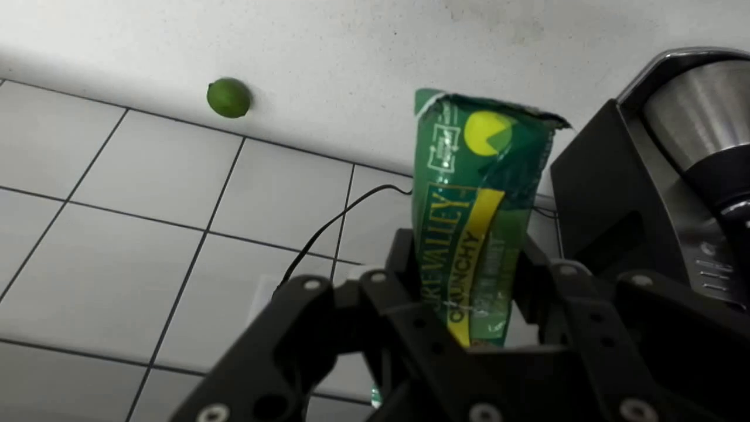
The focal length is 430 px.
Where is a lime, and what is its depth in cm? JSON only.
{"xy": [229, 97], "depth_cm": 65.2}
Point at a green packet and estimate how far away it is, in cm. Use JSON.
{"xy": [476, 217], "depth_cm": 13.4}
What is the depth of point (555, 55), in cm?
57.1
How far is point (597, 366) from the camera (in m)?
0.08
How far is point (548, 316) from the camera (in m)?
0.12
